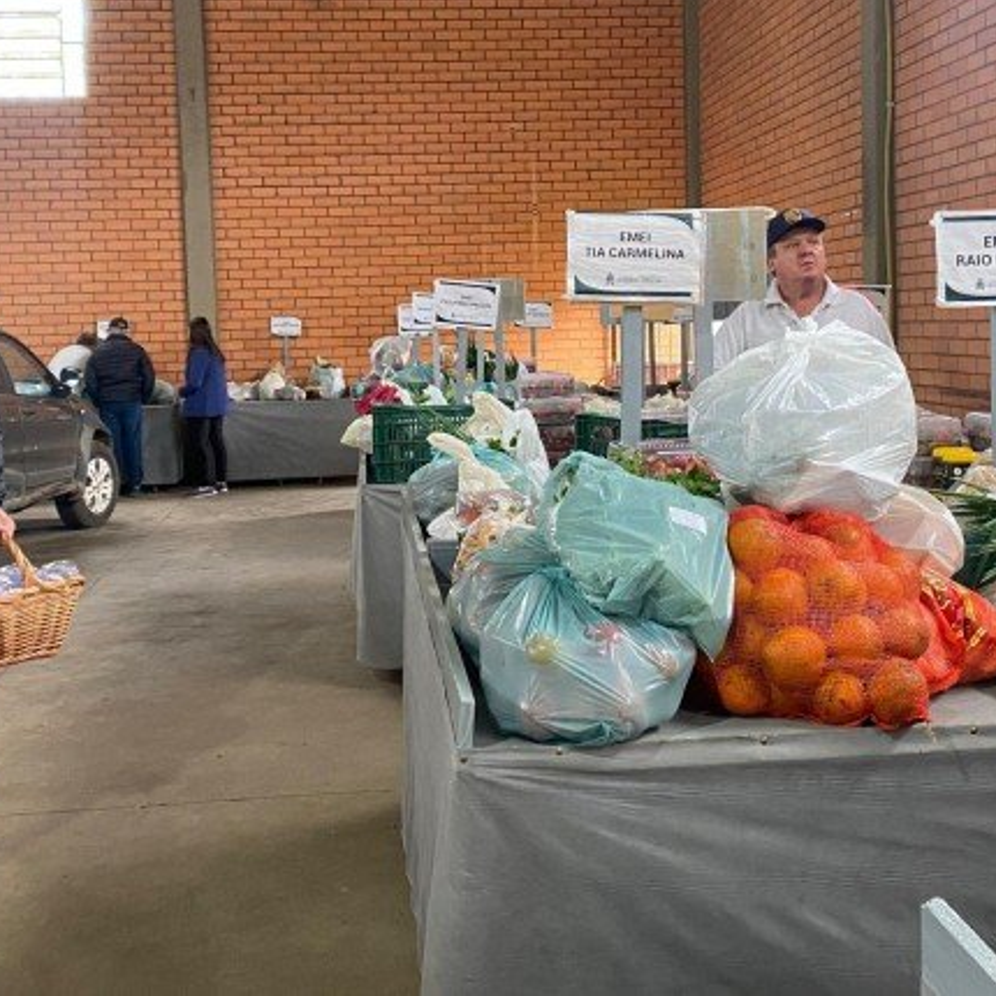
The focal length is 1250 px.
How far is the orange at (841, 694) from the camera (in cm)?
181.4
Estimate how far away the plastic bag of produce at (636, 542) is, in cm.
185.8
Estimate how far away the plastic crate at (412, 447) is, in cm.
475.4
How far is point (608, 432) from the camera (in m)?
3.98
